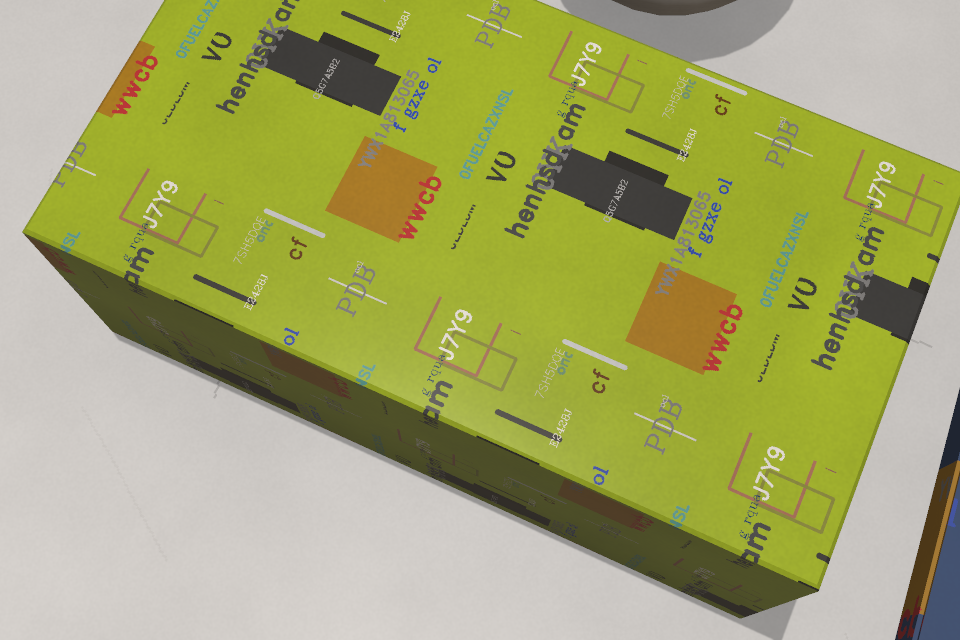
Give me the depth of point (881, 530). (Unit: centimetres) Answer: 28.4cm
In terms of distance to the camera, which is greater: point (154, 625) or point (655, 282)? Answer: point (154, 625)
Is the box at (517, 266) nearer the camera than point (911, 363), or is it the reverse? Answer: the box at (517, 266)
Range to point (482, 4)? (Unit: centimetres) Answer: 24.9cm
